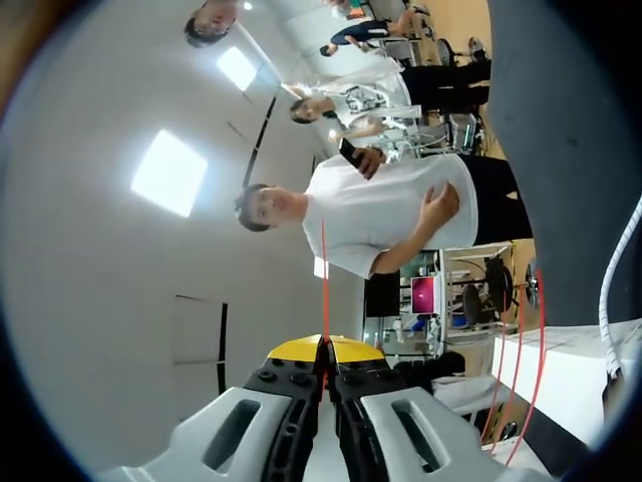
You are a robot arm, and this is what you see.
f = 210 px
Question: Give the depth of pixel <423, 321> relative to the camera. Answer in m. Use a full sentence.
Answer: From the viewpoint of this photo, pixel <423, 321> is 3.08m away.

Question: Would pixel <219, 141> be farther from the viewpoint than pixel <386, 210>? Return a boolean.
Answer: True

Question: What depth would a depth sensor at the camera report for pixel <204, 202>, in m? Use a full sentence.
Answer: From the lens, pixel <204, 202> is about 1.68m away.

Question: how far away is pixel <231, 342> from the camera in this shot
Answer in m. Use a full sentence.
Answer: Pixel <231, 342> sits 1.83m from the camera.

